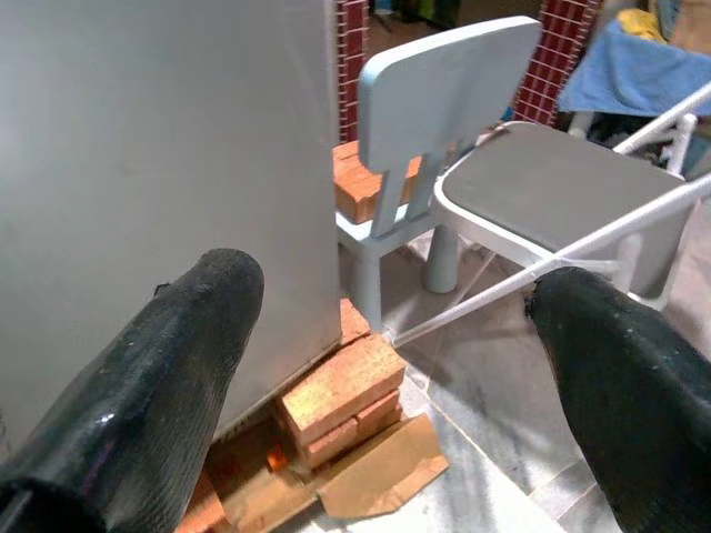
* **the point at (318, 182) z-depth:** 50.8 centimetres
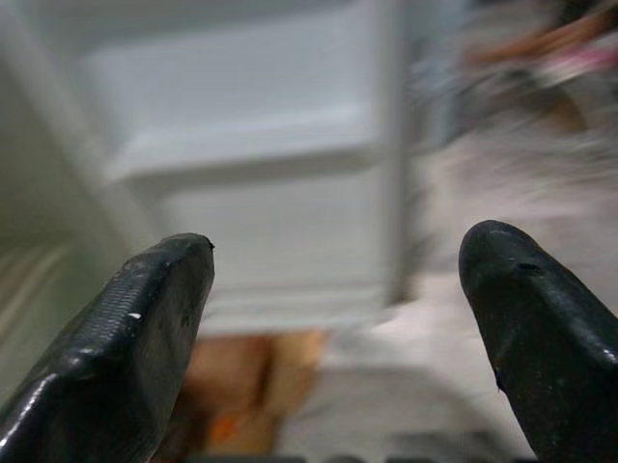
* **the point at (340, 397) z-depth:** 86.5 centimetres
